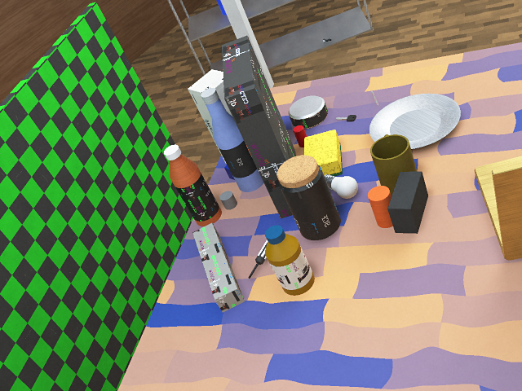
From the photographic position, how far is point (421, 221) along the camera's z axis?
3.509ft

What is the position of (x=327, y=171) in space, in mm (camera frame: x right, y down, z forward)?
(130, -47, 1234)

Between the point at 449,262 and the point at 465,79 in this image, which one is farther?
the point at 465,79

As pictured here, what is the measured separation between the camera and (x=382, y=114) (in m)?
1.32

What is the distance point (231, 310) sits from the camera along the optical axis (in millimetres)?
1074

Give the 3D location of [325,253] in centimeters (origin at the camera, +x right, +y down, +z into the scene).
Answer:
(11.3, 10.1, 109.4)

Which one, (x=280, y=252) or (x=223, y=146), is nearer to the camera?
(x=280, y=252)

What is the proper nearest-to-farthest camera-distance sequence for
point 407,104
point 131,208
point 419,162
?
point 419,162 → point 407,104 → point 131,208

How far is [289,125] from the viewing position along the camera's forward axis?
1.44 meters

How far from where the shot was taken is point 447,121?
4.023ft

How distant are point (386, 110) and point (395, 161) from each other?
26.9 centimetres

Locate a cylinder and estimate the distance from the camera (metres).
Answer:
[299, 135], 1.331 metres

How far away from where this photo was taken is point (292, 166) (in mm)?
1070

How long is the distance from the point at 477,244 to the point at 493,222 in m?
0.04

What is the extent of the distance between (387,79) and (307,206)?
1.664 feet

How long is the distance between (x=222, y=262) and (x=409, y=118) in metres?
0.49

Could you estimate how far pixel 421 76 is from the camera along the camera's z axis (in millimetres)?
1393

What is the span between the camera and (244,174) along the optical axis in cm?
127.4
